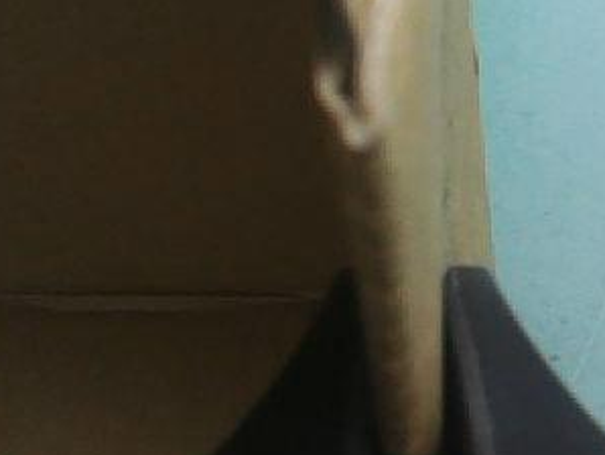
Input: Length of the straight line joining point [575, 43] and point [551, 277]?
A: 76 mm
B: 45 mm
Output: A
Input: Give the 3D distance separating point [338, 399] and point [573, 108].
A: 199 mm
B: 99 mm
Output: A
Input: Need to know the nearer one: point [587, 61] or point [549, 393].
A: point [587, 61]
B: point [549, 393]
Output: B
